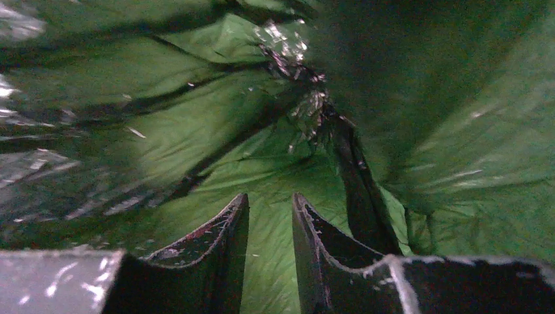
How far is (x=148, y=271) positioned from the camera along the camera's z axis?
0.04 meters

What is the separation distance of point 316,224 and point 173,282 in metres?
0.06

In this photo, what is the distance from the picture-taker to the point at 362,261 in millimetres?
67

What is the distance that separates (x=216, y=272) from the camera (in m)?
0.07

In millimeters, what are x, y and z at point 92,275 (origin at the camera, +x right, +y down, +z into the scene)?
(-21, 13, 31)

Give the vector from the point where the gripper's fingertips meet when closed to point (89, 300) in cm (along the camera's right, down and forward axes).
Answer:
(-1.6, -0.5, -11.9)

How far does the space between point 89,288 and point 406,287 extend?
3.5 centimetres

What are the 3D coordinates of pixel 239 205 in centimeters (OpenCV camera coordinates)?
(-1.6, 2.0, 12.2)

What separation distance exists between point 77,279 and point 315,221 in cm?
7.9

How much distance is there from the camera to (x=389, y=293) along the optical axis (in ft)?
0.10

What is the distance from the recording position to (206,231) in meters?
0.09

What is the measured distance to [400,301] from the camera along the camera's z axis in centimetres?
3.0

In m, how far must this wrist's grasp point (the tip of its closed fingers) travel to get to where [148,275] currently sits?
0.11

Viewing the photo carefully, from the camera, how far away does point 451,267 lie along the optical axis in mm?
32

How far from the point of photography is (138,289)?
0.03 m

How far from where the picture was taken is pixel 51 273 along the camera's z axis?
1.24 inches

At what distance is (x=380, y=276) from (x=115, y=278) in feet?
0.10

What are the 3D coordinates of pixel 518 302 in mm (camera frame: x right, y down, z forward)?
(26, 15, 30)
